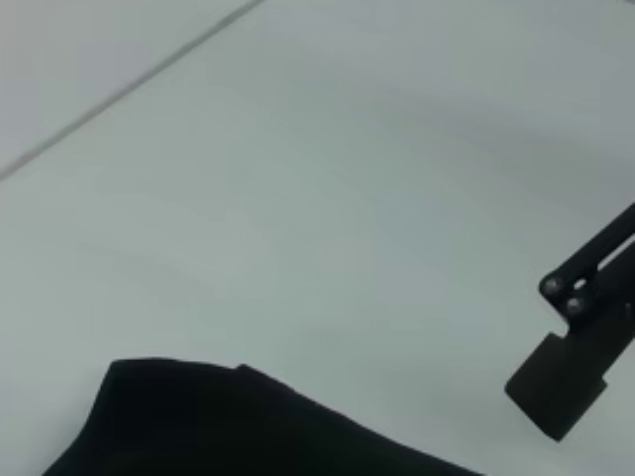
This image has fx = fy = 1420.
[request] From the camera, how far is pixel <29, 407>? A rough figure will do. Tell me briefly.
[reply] 43 centimetres from the camera.
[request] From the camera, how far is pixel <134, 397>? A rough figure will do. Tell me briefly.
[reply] 43 centimetres from the camera.
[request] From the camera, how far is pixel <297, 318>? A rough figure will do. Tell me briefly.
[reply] 50 centimetres from the camera.
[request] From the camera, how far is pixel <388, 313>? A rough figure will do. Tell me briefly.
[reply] 51 centimetres from the camera.
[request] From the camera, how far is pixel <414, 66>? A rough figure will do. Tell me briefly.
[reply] 69 centimetres from the camera.
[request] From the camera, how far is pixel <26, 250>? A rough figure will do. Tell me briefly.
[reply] 50 centimetres from the camera.
